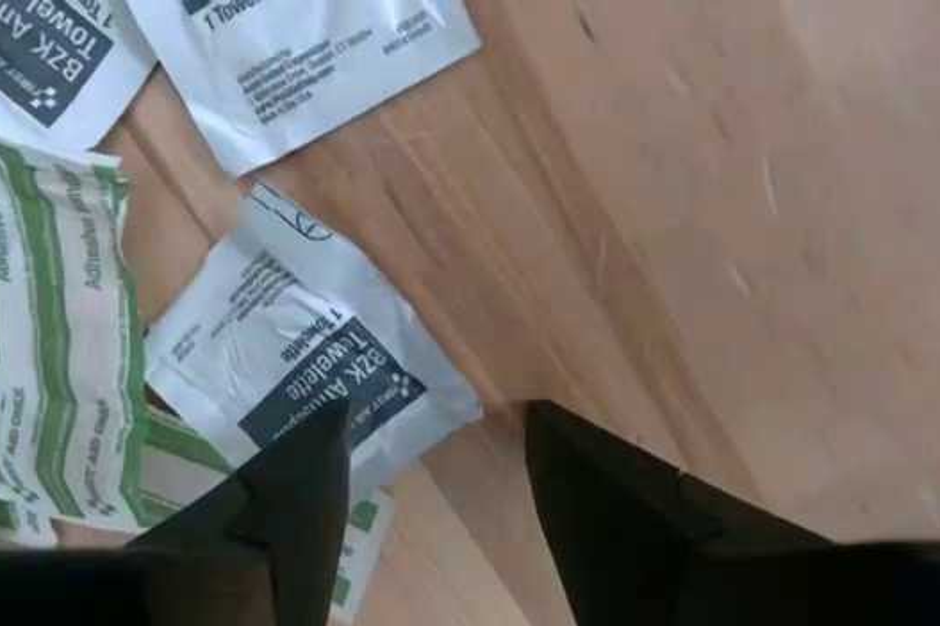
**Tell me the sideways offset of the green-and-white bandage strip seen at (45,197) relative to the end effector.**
left 7.3 centimeters

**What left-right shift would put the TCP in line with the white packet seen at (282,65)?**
left 2.7 centimeters

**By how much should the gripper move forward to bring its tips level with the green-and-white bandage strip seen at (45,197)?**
1.0 centimeters

